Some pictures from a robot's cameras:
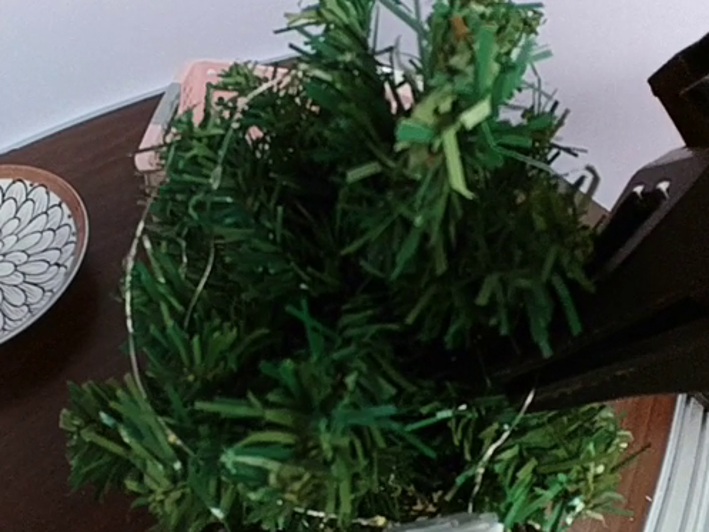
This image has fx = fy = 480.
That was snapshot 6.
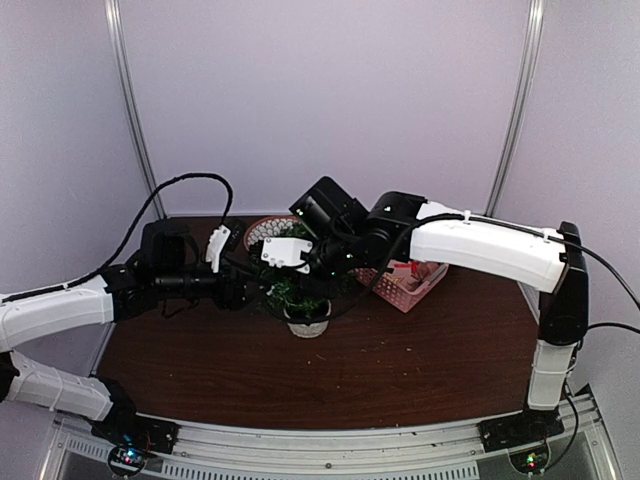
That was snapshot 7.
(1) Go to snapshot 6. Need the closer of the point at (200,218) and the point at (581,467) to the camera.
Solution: The point at (581,467).
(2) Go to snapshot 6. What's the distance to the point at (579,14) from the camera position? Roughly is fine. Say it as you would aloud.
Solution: Twenty-four inches.
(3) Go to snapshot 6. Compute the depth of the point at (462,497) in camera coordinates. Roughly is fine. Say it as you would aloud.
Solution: Four inches.
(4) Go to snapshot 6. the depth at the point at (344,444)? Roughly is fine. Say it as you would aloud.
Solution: Three inches.
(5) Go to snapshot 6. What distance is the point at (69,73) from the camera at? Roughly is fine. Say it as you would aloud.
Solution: Eighteen inches.
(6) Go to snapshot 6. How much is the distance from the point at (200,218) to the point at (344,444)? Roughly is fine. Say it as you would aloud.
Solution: Three inches.
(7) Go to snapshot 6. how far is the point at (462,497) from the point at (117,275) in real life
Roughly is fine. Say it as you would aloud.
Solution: Thirteen inches.
